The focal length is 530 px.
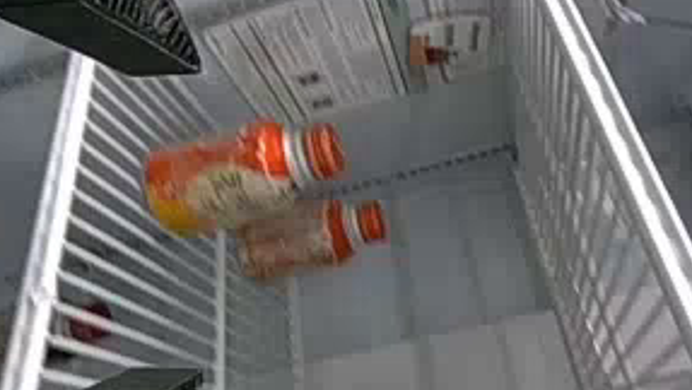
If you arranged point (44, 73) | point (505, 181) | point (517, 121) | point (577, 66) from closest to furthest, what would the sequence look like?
point (577, 66)
point (44, 73)
point (517, 121)
point (505, 181)

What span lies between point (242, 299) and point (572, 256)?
30.3 cm

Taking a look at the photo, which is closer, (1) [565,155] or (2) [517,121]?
(1) [565,155]

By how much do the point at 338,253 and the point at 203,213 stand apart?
0.14 m

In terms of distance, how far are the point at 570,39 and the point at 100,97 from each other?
0.29m

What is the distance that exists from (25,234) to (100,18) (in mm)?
595

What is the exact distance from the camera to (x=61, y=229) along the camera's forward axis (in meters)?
0.28

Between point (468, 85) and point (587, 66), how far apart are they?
26.9cm

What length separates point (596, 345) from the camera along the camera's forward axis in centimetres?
38.6

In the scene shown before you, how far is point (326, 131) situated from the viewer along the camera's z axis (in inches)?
13.95

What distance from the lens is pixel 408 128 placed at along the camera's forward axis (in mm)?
550

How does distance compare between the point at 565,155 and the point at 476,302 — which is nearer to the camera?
the point at 565,155

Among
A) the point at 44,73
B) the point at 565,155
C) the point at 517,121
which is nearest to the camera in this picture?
the point at 565,155

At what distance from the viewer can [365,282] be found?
0.60 m

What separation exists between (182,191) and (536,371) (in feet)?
1.19

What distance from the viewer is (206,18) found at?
41.5cm

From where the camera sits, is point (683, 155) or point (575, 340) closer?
point (575, 340)

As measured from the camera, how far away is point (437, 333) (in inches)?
21.70

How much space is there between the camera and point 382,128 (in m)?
0.55

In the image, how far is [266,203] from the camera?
353 millimetres

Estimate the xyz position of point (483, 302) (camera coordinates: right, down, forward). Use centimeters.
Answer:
(14.9, 11.6, 55.2)

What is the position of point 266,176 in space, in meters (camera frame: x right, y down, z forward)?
(-0.051, -0.011, 0.346)

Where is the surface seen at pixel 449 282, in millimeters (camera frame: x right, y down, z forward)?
(116, 99, 574)
